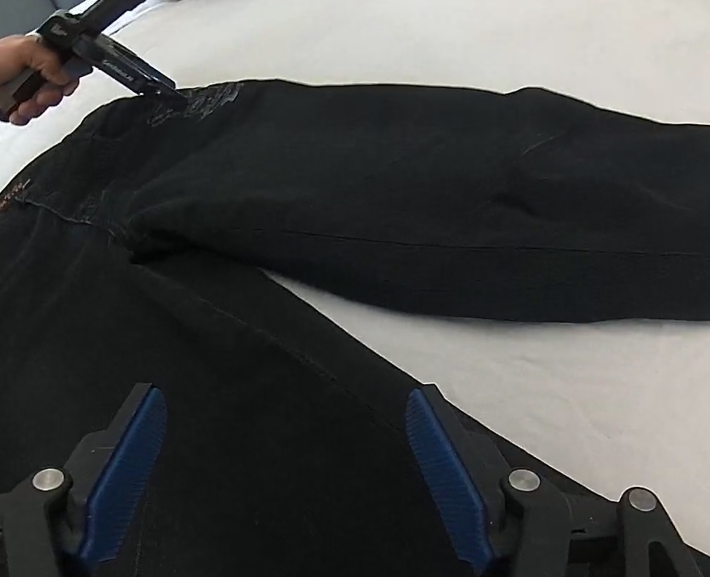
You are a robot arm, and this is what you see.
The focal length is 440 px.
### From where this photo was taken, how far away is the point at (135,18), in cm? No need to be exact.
About 92 cm.

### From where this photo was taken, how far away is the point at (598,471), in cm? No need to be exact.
About 14 cm.

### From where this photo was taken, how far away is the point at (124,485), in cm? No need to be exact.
About 8 cm.

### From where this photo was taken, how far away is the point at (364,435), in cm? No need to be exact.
About 16 cm.

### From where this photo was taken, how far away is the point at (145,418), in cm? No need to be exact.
About 9 cm.

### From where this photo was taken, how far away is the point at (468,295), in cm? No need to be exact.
About 19 cm.

